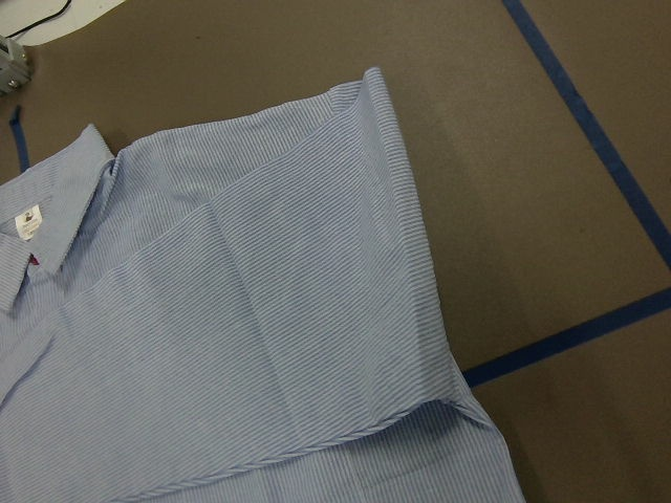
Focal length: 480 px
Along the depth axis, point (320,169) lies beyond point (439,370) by 3.2 inches.
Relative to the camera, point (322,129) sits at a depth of 13.2 inches.
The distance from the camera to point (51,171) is 15.9 inches.
